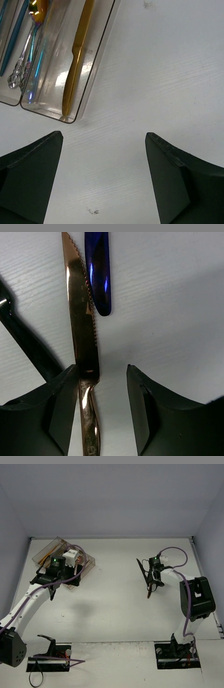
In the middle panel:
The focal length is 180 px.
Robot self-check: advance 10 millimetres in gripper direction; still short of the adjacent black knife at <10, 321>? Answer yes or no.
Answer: Yes.
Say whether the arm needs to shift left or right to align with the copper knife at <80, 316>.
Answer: left
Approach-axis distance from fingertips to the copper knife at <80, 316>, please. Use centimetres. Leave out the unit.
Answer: 2.6
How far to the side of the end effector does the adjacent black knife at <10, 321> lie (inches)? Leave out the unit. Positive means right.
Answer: -2.8
